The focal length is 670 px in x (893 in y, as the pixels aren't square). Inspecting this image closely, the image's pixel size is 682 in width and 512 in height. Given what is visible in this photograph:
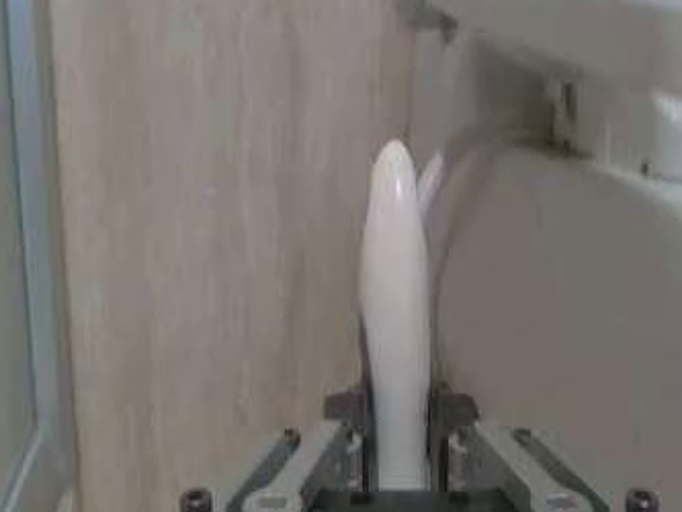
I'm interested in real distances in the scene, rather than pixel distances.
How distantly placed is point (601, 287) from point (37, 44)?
1.422 feet

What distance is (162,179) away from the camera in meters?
0.662

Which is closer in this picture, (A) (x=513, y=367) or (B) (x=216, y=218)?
(A) (x=513, y=367)

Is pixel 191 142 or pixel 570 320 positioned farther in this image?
pixel 191 142

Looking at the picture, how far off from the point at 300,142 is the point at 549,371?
0.340 m

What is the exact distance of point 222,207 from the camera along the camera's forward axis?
679 mm

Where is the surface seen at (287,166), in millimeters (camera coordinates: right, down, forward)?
(-56, -69, 690)

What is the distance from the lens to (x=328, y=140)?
2.258 feet

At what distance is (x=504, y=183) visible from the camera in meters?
0.470

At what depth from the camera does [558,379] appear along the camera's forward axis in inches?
16.99

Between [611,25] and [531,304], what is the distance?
0.217 m

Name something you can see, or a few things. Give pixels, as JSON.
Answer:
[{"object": "toilet brush", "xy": [392, 302]}]

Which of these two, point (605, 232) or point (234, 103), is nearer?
point (605, 232)

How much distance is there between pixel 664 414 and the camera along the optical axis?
1.166 ft

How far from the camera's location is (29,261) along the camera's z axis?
1.774 feet

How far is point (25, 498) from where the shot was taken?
552mm

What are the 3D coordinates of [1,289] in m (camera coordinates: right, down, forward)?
(-0.265, 0.019, 0.532)

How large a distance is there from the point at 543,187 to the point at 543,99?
0.234 feet
